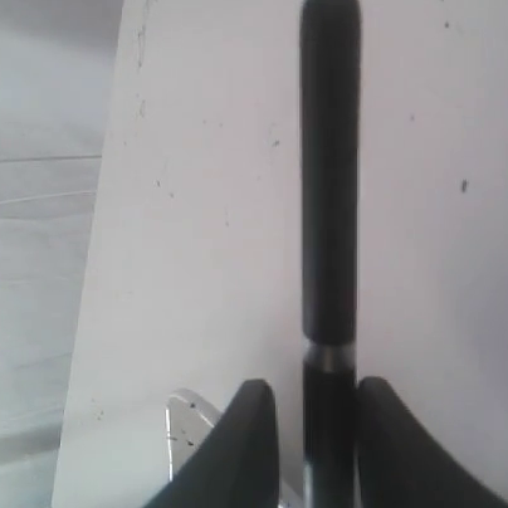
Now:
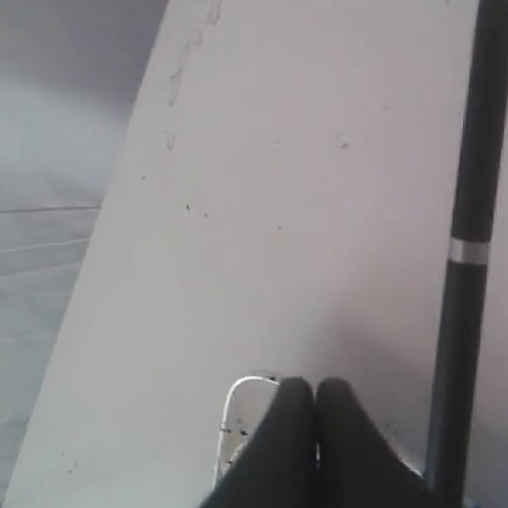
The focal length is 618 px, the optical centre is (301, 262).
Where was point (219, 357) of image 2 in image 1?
[187, 347]
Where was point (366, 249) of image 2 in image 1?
[294, 269]
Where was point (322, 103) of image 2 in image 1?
[254, 87]
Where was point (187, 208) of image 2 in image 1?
[157, 184]
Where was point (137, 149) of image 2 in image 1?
[120, 111]
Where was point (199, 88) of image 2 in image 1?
[159, 52]
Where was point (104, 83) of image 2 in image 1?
[115, 28]
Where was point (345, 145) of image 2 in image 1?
[274, 142]
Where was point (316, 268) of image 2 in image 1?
[254, 278]
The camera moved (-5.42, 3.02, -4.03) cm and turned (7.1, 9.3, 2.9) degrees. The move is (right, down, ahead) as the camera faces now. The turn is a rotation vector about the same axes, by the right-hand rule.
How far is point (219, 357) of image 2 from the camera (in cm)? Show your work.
In image 1: (187, 347)
Lens distortion: small
Corrected for the turn = (187, 347) rotated by (-7.1, -9.3, -2.9) degrees = (81, 441)
Disparity in x = 81 - 219 = -138 px
Pixels from centre = 81 - 301 = -220 px
Depth = (focal length * move right - pixels from centre * move ahead) / disparity = (618 * (-5.42) - (-220) * (-4.03)) / (-138) = (-3349.56 - 886.6) / (-138) = -4236.16 / (-138) = 30.7 cm
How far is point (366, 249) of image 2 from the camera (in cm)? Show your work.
In image 1: (294, 269)
Lens distortion: small
Corrected for the turn = (294, 269) rotated by (-7.1, -9.3, -2.9) degrees = (194, 350)
Disparity in x = 194 - 366 = -172 px
Pixels from centre = 194 - 301 = -107 px
Depth = (focal length * move right - pixels from centre * move ahead) / disparity = (618 * (-5.42) - (-107) * (-4.03)) / (-172) = (-3349.56 - 431.21) / (-172) = -3780.77 / (-172) = 22.0 cm
